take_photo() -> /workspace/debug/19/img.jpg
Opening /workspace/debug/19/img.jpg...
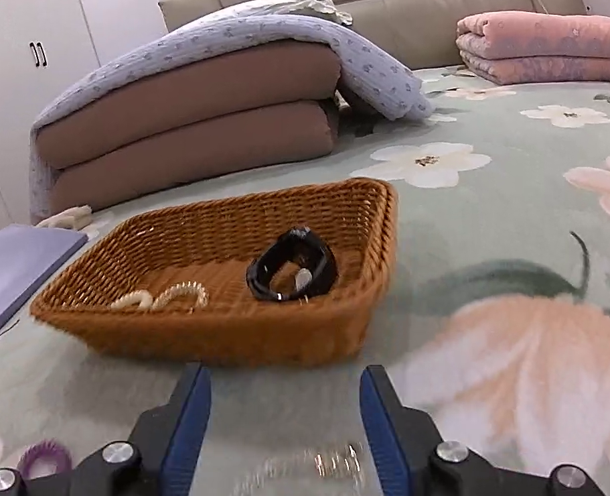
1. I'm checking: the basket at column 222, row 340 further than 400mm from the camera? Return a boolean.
false
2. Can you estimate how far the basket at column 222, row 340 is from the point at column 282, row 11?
roughly 1172mm
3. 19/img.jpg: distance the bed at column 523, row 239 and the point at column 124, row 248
roughly 390mm
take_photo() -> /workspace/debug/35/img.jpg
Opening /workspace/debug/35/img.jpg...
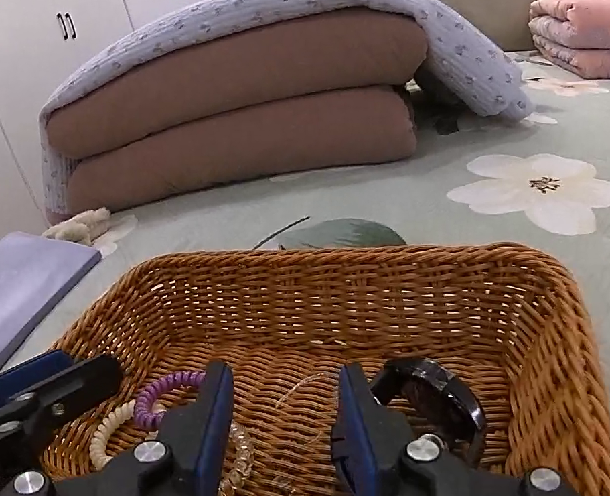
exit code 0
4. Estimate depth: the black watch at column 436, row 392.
roughly 147mm
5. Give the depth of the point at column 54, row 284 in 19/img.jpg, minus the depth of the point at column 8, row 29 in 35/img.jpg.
-752mm
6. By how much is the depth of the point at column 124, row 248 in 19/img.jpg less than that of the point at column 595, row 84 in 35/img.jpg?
337mm
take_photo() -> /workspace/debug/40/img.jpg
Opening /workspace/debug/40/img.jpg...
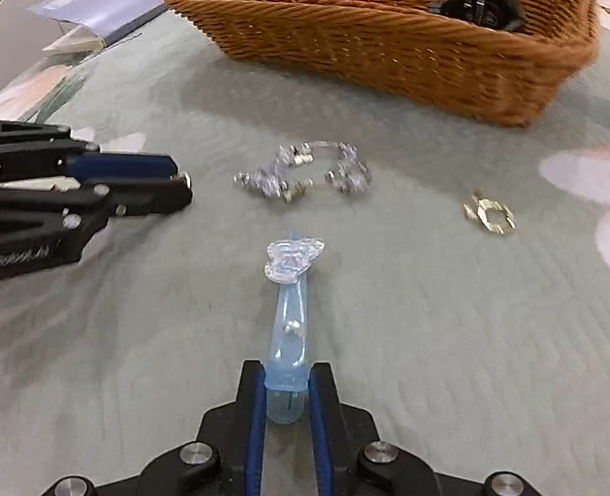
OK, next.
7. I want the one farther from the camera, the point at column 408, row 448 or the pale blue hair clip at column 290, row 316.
the pale blue hair clip at column 290, row 316
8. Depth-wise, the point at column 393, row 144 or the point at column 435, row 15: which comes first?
the point at column 435, row 15
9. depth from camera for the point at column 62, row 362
roughly 149mm
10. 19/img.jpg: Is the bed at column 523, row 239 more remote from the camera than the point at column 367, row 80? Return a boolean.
false
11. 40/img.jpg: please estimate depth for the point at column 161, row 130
roughly 247mm
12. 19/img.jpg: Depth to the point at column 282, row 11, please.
roughly 1115mm
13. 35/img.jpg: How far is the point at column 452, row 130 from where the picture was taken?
roughly 599mm
